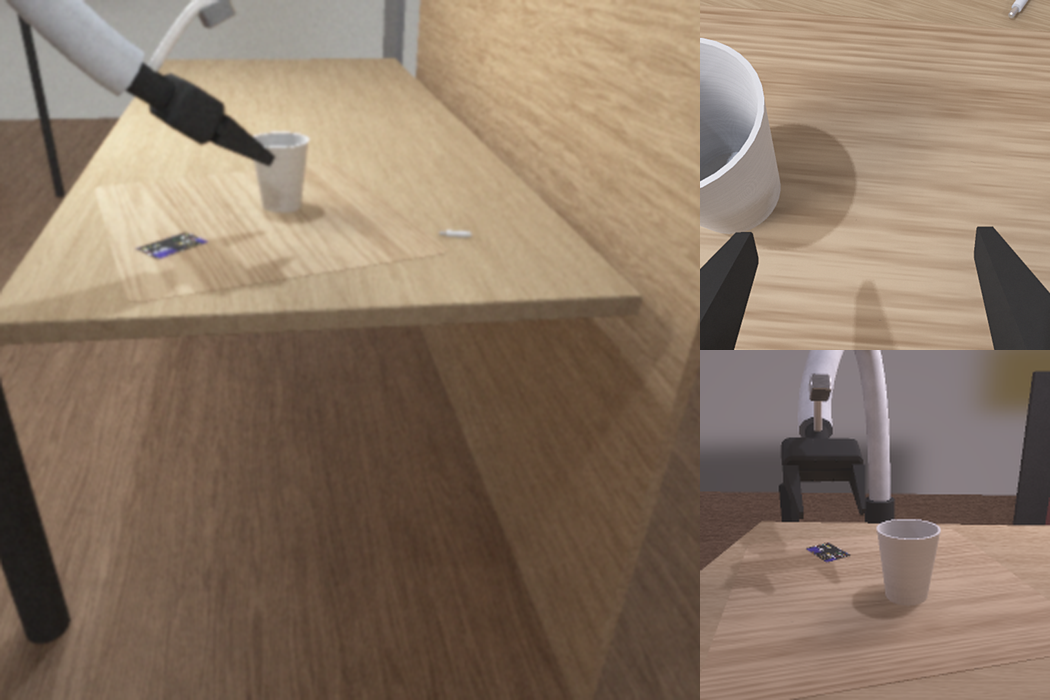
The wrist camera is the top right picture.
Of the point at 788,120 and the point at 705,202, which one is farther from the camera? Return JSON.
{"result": "point at 788,120"}
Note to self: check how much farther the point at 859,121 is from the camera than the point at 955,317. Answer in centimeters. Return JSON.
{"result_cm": 5.6}
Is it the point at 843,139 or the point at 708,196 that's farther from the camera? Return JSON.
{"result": "point at 843,139"}
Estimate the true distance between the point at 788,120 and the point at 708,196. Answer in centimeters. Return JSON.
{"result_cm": 13.2}
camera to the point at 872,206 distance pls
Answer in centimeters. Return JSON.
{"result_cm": 29.7}
